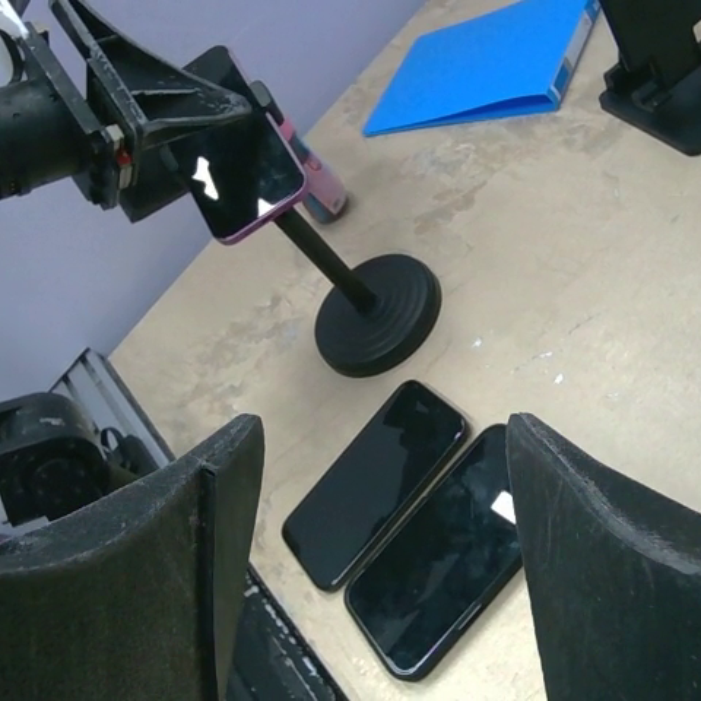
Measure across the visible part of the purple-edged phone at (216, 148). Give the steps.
Actual size ~ 6.6 cm
Opposite edges: (180, 171), (269, 117)
Size in pixels = sqrt((269 - 180)**2 + (171 - 117)**2) = 104 px
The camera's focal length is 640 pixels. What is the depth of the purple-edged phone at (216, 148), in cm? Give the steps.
Distance = focal length * actual size / size in pixels = 640 * 6.6 / 104 = 40.6 cm
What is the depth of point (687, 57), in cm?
44.0
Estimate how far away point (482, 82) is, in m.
0.597
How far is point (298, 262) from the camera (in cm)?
62.1
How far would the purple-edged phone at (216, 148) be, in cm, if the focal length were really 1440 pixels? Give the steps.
Distance = focal length * actual size / size in pixels = 1440 * 6.6 / 104 = 91.4 cm
